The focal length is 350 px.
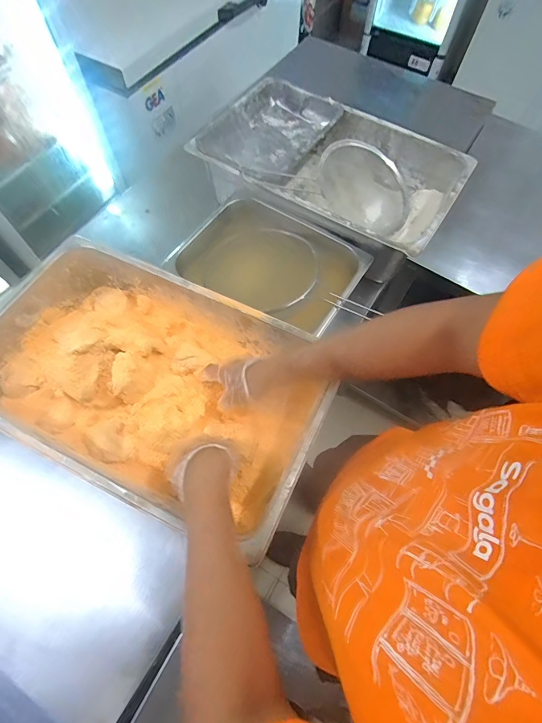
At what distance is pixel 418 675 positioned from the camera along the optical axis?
19.6 centimetres

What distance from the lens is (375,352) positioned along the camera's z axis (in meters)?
0.417

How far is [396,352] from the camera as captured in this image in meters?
0.405

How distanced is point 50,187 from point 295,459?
4.577 feet

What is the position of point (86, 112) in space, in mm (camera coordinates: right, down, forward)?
(-626, -846, 1205)

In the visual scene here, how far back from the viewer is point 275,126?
2.706 ft

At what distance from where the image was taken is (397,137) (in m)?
0.770

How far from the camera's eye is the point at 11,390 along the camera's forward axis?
581 millimetres

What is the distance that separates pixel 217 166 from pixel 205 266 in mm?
200

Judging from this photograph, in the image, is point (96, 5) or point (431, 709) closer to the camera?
point (431, 709)

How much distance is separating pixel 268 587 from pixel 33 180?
1638mm

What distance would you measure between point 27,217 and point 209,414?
120.9 cm

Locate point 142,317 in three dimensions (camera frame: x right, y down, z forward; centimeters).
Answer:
(-24.0, -8.3, 65.9)

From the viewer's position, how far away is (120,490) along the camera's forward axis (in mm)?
438

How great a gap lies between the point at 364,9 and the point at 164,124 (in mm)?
1603

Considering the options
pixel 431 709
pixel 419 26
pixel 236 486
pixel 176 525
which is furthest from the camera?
pixel 419 26

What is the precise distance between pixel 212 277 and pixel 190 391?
1.051 feet

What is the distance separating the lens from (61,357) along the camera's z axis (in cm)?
54.1

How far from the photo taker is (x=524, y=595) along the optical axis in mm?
198

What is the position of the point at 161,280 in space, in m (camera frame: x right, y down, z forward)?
(-0.185, -0.137, 0.594)

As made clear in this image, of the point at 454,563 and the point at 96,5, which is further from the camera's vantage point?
the point at 96,5

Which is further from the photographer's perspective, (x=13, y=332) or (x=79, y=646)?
(x=79, y=646)

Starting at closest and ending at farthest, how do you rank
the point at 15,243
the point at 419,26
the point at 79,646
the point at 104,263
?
1. the point at 104,263
2. the point at 79,646
3. the point at 15,243
4. the point at 419,26
